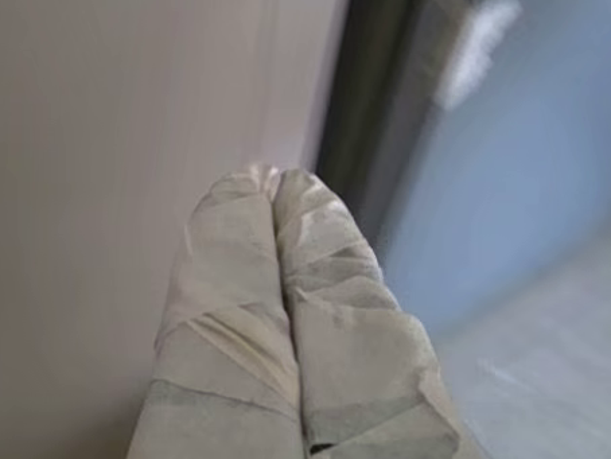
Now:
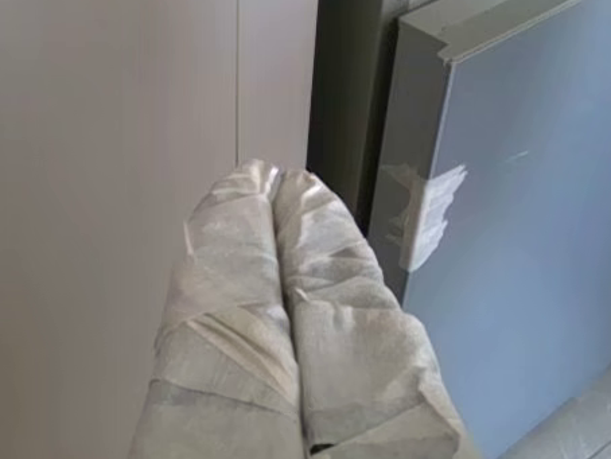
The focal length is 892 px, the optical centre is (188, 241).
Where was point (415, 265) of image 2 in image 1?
[450, 103]
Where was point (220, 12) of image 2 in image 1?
out of view
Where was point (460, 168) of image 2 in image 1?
[512, 1]
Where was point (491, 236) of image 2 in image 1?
[531, 78]
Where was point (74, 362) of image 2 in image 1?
[89, 172]
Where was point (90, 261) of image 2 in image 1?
[114, 69]
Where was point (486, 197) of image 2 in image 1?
[534, 35]
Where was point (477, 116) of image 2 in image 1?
out of view
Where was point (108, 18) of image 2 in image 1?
out of view
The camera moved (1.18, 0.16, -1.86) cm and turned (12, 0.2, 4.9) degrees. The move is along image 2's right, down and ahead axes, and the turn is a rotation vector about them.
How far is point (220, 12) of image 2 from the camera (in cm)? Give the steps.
In image 1: out of view, so can't triangulate
Depth ≈ 52.8 cm
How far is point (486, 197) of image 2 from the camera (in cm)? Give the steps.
In image 1: (534, 35)
Lens distortion: small
Without the rotation = (534, 35) rotated by (-12, -0.2, -4.9) degrees = (510, 198)
Parallax in x = 510 - 486 = 24 px
Pixels from centre = 510 - 188 = 322 px
Depth = (focal length * move right - pixels from centre * move ahead) / parallax = (892 * 1.18 - 322 * (-1.86)) / 24 = (1052.56 - (-598.92)) / 24 = 1651.48 / 24 = 68.8 cm
